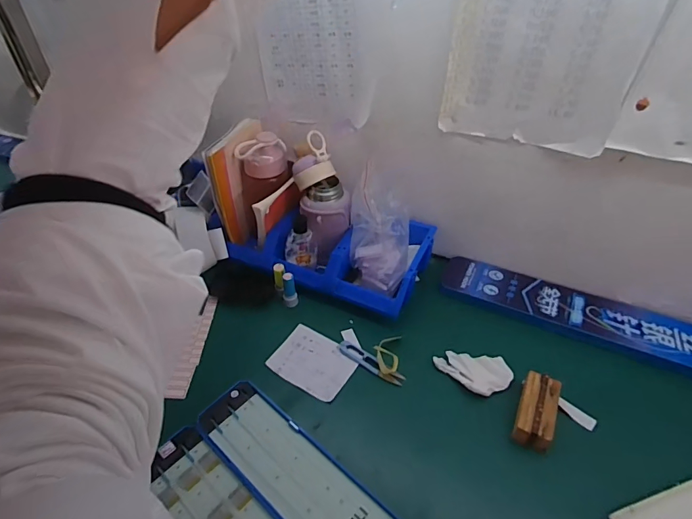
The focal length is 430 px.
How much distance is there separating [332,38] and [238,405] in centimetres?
54.0

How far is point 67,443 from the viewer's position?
15.5cm

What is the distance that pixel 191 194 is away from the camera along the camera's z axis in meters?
0.72

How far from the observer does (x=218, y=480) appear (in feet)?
1.59

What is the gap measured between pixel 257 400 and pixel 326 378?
0.332ft

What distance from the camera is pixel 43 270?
16.2 cm

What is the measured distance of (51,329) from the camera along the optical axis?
0.15 metres

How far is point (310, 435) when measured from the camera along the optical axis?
533 mm

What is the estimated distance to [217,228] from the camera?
736 millimetres

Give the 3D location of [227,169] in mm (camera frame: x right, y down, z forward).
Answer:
(-201, -151, 705)

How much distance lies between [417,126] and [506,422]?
0.44 meters

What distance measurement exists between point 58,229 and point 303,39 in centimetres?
58.3

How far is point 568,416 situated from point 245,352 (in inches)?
17.28

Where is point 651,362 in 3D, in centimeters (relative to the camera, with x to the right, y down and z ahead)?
(40.6, 13.8, 61.1)

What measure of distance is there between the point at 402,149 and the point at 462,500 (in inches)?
19.75

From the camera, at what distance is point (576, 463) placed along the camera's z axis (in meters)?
0.53

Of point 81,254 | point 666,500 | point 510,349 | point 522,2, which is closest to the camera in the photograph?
point 81,254

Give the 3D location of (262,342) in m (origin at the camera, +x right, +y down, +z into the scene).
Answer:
(-0.128, 0.126, 0.638)

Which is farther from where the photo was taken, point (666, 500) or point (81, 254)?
point (666, 500)

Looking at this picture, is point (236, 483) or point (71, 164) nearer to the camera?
point (71, 164)

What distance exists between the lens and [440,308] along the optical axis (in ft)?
2.27

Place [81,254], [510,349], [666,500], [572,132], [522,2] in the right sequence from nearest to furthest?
[81,254] < [666,500] < [522,2] < [572,132] < [510,349]
